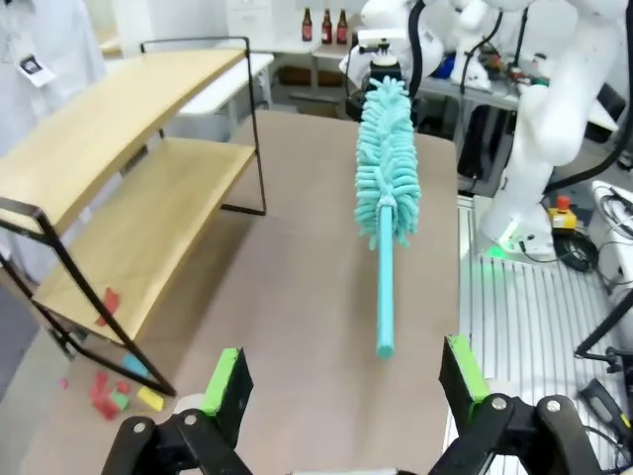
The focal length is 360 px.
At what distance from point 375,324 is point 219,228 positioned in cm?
36.5

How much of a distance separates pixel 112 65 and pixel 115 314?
1770mm

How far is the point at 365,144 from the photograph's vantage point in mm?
378

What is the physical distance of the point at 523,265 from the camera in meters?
0.83

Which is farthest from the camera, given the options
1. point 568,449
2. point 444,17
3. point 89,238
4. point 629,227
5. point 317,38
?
point 444,17

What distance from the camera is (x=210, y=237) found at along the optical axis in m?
0.69

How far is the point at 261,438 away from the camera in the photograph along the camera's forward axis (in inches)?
17.25

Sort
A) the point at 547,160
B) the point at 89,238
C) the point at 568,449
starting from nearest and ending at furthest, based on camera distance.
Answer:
the point at 568,449 → the point at 89,238 → the point at 547,160

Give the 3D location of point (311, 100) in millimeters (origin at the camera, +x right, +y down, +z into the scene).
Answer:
(-88, -1311, 3134)

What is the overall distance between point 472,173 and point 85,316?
7.440 ft

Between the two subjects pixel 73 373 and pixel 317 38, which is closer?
pixel 73 373

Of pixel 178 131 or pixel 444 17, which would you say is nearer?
pixel 178 131

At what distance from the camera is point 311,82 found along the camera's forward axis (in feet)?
10.46

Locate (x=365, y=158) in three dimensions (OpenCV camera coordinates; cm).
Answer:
(4.7, -8.9, 37.2)

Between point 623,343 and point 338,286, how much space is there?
760 mm

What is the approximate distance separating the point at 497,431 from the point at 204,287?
589mm

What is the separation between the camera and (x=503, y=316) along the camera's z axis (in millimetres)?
731

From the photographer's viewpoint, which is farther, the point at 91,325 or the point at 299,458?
the point at 299,458

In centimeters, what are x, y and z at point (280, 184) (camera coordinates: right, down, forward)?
(-9.1, -13.2, 80.2)

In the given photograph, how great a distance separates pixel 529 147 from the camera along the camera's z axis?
0.70 metres

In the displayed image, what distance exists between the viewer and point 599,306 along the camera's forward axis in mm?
733

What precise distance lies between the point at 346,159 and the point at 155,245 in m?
0.55

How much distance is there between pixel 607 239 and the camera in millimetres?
798
